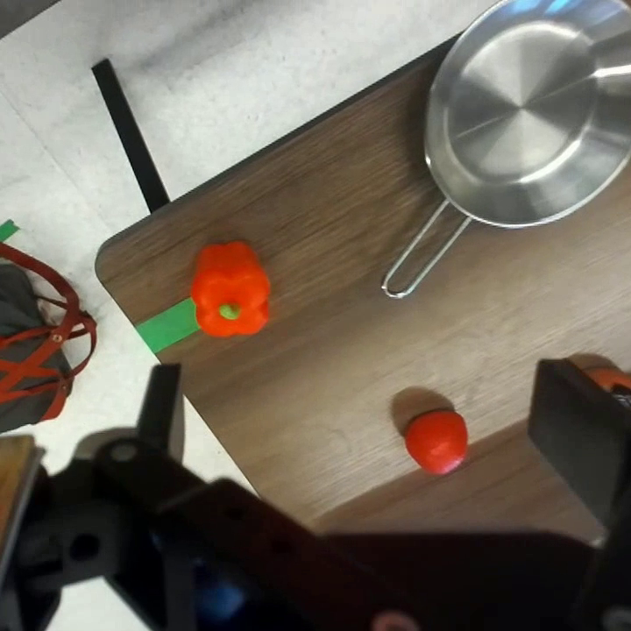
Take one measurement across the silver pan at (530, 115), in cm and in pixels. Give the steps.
Real size ≈ 12.3 cm
Opposite edges: (425, 129), (617, 175)
Apparent size = √((617 − 425)² + (175 − 129)²) = 197 px
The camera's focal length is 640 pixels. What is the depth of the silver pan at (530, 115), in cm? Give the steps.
Distance = focal length × real size ÷ apparent size = 640 × 12.3 ÷ 197 = 40.0 cm
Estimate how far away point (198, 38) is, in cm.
97.8
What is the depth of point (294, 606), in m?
0.073
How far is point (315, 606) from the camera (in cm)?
7.2
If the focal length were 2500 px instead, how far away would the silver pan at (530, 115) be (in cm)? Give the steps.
Distance = focal length × real size ÷ apparent size = 2500 × 12.3 ÷ 197 = 156.1 cm
